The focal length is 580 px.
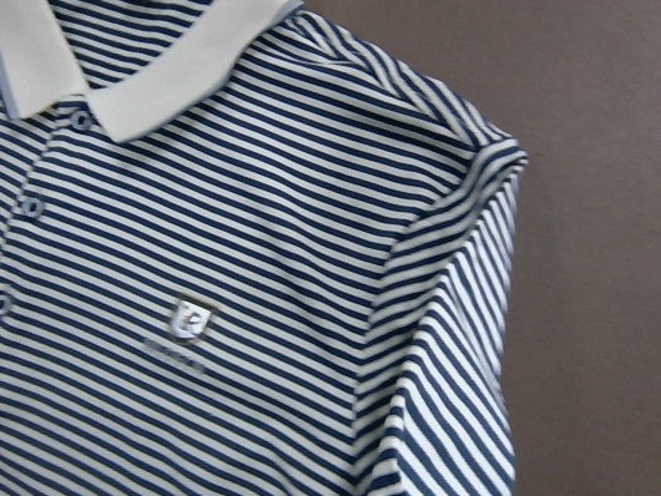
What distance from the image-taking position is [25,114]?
0.300 meters

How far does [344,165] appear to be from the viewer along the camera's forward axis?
0.848ft

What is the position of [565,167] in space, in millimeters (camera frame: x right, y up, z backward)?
(97, 33, -241)

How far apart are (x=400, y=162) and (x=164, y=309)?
0.123m

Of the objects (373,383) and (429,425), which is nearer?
(429,425)

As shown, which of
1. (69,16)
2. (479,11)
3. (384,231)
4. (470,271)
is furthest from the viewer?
(69,16)

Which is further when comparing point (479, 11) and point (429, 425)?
point (479, 11)

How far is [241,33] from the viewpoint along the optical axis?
281 millimetres

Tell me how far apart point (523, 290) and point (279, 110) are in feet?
0.447

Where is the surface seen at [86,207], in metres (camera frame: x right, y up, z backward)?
(-0.118, 0.020, -0.280)

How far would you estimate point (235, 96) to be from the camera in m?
0.280

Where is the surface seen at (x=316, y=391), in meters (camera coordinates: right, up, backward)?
(-0.006, -0.059, -0.233)

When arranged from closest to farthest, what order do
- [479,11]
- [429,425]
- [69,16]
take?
[429,425] < [479,11] < [69,16]

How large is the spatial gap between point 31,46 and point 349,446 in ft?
0.873

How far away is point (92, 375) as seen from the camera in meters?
0.256

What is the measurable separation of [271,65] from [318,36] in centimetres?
2.7

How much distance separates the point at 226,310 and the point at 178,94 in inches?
4.34

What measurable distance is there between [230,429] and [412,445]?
0.090 meters

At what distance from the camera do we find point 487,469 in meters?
0.186

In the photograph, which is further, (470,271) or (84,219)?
(84,219)

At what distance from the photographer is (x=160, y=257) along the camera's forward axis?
0.264 metres

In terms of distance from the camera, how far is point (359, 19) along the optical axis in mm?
279

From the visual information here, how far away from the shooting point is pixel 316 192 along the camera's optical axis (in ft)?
0.844
